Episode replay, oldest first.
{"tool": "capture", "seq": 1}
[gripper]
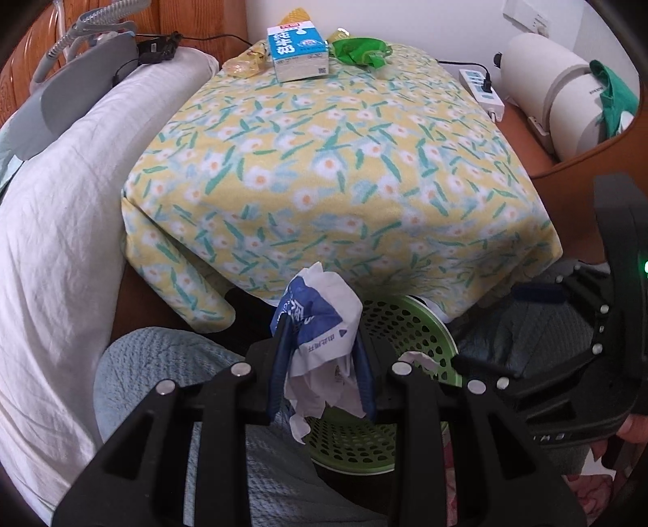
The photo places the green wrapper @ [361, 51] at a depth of 250 millimeters.
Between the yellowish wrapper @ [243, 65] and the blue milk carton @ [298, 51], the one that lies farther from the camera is the yellowish wrapper.
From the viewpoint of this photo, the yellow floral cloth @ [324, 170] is 163 millimeters away.
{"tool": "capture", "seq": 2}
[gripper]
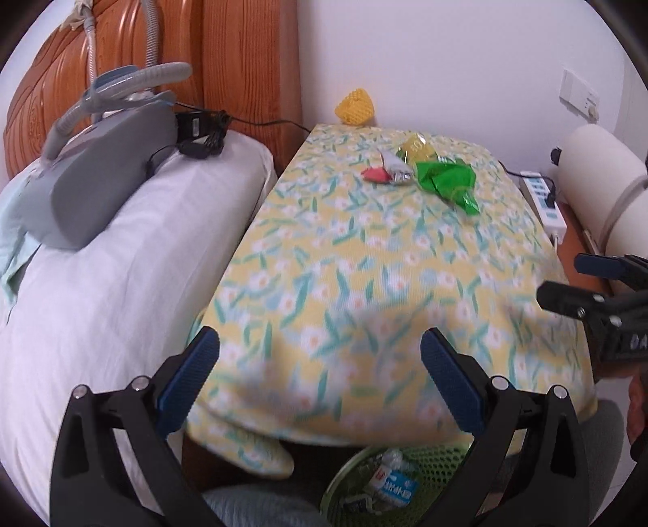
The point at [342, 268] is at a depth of 215 millimeters.
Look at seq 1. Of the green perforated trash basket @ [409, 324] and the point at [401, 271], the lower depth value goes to the point at [401, 271].
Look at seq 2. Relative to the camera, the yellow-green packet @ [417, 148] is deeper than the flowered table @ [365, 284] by 113 millimeters.
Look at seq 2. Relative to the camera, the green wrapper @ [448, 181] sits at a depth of 264 millimeters.
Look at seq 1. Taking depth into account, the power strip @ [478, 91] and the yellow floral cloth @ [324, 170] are 439 millimeters apart.
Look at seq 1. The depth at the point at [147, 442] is 40 millimeters.
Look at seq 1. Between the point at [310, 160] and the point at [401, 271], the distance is 147 millimeters.
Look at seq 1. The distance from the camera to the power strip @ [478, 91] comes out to 323 millimeters.
